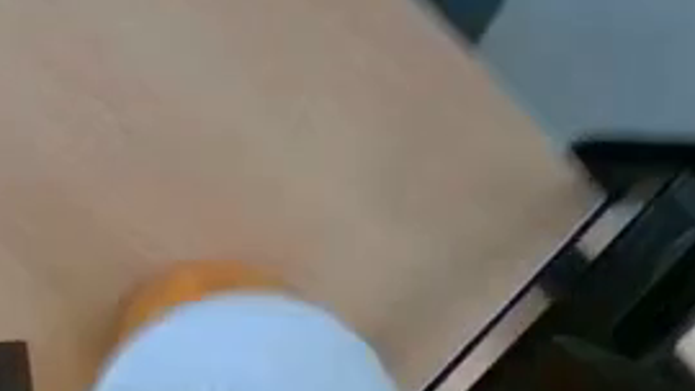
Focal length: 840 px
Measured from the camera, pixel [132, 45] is sixteen centimetres away.
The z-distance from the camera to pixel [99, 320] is sixteen centimetres.
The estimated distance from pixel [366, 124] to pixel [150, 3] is five centimetres.
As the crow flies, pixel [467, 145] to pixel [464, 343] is four centimetres.
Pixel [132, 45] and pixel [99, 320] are six centimetres apart.
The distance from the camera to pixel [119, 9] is sixteen centimetres.
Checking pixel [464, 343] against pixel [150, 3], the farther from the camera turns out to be pixel [464, 343].
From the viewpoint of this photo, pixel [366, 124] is eighteen centimetres away.
